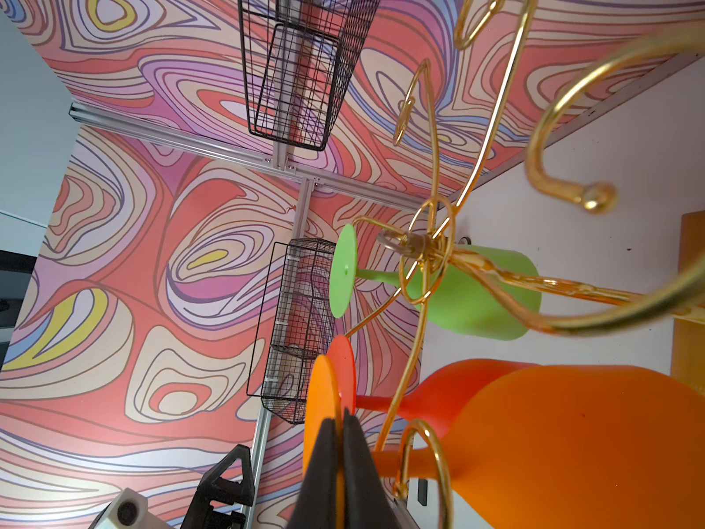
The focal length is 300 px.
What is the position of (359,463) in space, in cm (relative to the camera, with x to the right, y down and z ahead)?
(0.1, 4.5, 7.1)

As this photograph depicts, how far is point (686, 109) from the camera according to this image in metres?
0.349

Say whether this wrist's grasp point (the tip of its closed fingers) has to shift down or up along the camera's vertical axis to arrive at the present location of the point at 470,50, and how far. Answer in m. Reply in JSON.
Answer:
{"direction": "up", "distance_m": 0.331}

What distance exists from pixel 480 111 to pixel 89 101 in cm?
86.1

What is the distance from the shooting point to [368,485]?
0.065 meters

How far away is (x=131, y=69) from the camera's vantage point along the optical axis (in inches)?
21.74

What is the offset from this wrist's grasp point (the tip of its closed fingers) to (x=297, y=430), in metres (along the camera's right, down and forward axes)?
(-0.133, 0.335, 0.632)

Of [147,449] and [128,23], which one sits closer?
[128,23]

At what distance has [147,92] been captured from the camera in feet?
2.001

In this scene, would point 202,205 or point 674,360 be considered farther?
point 202,205

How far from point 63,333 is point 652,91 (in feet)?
3.605

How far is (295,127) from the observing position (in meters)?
0.640

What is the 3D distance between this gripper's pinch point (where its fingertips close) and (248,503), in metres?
0.345

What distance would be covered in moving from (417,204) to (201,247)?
0.597 m

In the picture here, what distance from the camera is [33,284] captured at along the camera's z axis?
0.621 metres

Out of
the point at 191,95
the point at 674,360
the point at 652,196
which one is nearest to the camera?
the point at 674,360

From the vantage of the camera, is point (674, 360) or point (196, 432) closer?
point (674, 360)

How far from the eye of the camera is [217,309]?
716 millimetres

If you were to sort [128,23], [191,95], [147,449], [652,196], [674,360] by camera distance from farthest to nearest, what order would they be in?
[147,449]
[191,95]
[128,23]
[652,196]
[674,360]

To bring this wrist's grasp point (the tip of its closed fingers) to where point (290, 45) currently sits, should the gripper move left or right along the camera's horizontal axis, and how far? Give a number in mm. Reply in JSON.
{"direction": "left", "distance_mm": 83}

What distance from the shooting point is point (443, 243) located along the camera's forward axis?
0.160m

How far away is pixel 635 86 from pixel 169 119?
0.867 m

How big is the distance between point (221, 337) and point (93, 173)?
0.487 meters

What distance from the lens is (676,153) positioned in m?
0.349

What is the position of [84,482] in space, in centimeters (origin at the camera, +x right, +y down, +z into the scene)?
(-58.1, 44.2, 60.3)

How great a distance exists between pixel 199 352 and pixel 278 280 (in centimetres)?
24.6

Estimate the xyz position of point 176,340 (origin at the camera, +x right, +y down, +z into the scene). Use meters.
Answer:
(-0.423, 0.172, 0.683)
